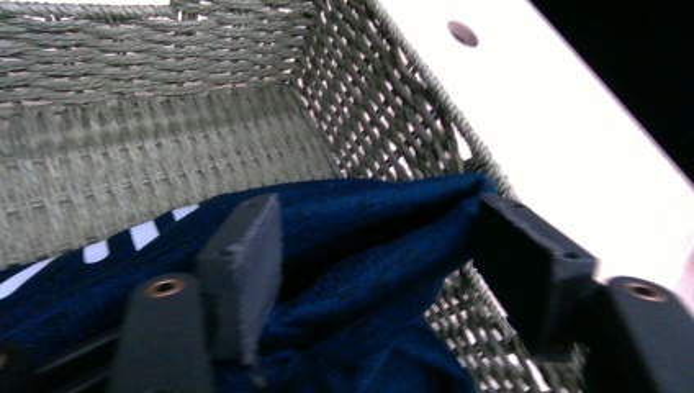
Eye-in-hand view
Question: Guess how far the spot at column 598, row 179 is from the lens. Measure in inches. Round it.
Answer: 17 inches.

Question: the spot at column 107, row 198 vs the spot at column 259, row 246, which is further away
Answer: The spot at column 107, row 198.

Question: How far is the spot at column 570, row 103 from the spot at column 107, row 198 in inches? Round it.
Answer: 22 inches.

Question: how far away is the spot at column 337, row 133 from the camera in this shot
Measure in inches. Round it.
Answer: 10 inches.

